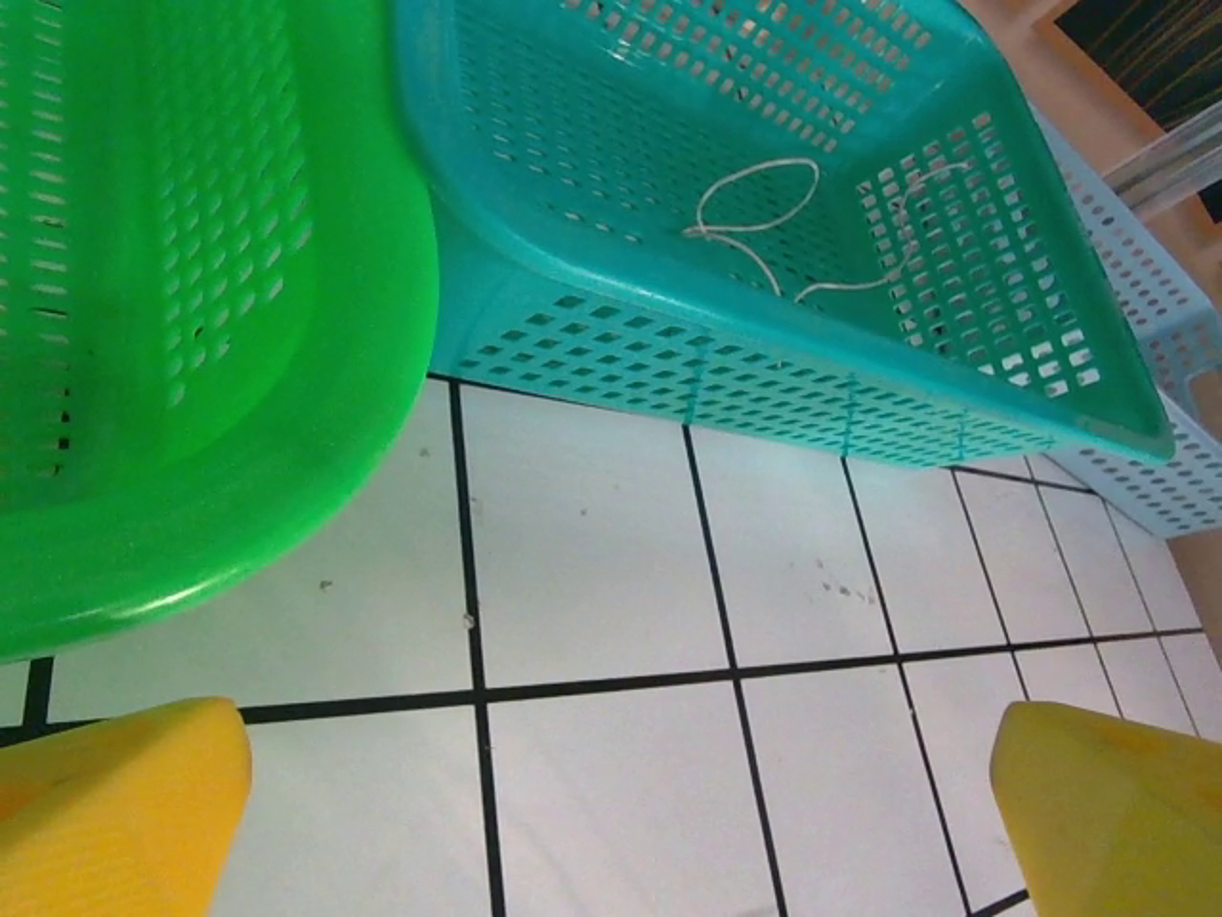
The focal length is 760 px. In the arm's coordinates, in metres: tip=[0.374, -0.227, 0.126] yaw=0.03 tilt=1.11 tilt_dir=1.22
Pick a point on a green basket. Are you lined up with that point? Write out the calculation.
Green basket: at (218, 247)
Spot straight below the gripper: (319, 808)
Gap right in the picture ≈ -0.058 m
Gap up in the picture ≈ 0.105 m
Picture right, in the arm's axes = (cos(yaw), sin(yaw)) = (cos(0.03), sin(0.03)) = (1.000, 0.030)
Picture up, in the arm's axes = (-sin(yaw), cos(yaw)) = (-0.030, 1.000)
Move = gap right · picture right + gap up · picture up = -0.058 · (1.000, 0.030) + 0.105 · (-0.030, 1.000) = (-0.061, 0.103) m
Goal = tip + move = (0.374, -0.227) + (-0.061, 0.103) = (0.313, -0.124) m
Length of the move = √((-0.061)² + 0.103²) = 0.120 m
Lined up (within 0.02 m)? 0.120 ≥ 0.02, so no
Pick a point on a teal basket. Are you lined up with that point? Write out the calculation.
Teal basket: at (575, 125)
Spot straight below the gripper: (319, 808)
Gap right in the picture ≈ 0.055 m
Gap up in the picture ≈ 0.275 m
Picture right, in the arm's axes = (cos(yaw), sin(yaw)) = (cos(0.03), sin(0.03)) = (1.000, 0.030)
Picture up, in the arm's axes = (-sin(yaw), cos(yaw)) = (-0.030, 1.000)
Move = gap right · picture right + gap up · picture up = 0.055 · (1.000, 0.030) + 0.275 · (-0.030, 1.000) = (0.047, 0.277) m
Goal = tip + move = (0.374, -0.227) + (0.047, 0.277) = (0.421, 0.050) m
Length of the move = √(0.047² + 0.277²) = 0.281 m
Lined up (within 0.02 m)? 0.281 ≥ 0.02, so no
